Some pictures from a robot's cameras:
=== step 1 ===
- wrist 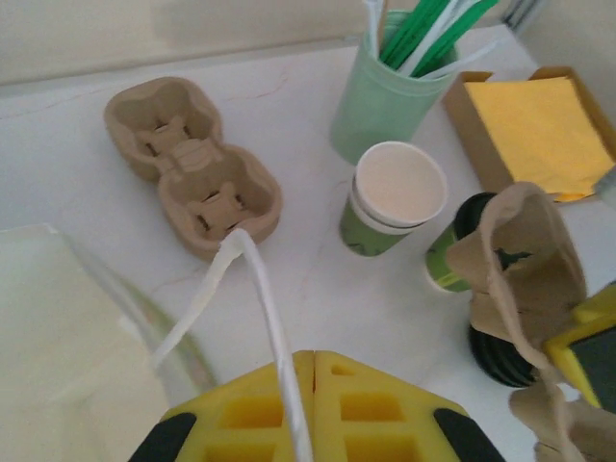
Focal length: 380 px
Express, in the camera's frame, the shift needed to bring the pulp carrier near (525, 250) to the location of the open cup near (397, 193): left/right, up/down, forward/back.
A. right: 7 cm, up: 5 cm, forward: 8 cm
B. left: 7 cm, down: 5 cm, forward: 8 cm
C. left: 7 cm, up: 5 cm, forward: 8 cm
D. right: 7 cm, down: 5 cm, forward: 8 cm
C.
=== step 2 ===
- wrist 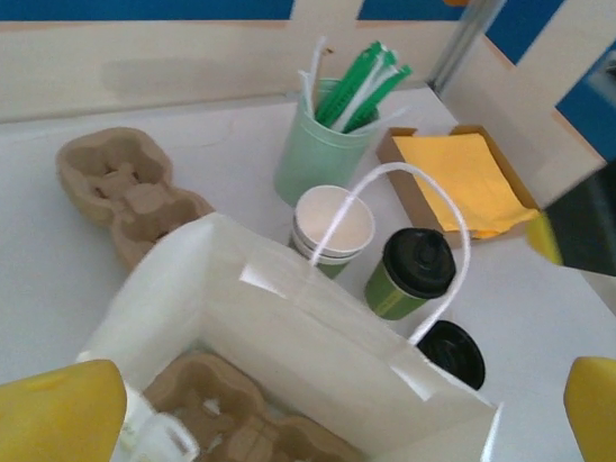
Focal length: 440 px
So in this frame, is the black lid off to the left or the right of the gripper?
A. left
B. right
B.
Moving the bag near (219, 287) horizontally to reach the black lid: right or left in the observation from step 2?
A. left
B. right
B.
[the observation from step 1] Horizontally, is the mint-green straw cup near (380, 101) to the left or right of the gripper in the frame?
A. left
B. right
B.
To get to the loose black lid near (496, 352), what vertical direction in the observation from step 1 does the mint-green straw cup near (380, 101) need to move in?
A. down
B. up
A.
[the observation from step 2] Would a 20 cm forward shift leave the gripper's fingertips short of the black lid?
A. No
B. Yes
B.
